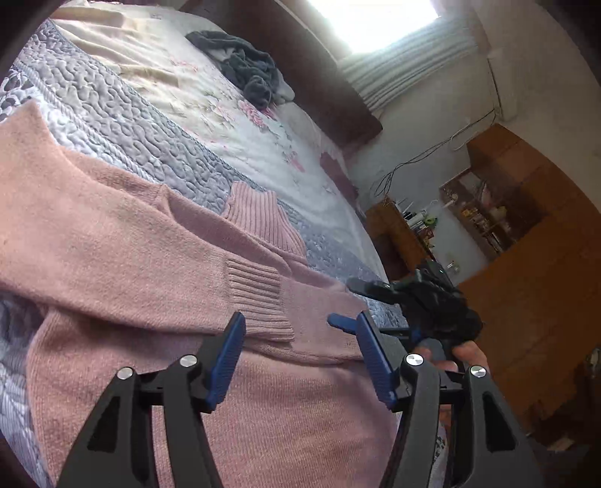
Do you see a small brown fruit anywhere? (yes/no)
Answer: no
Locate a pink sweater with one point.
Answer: [157, 240]
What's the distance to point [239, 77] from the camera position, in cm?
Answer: about 70.8 cm
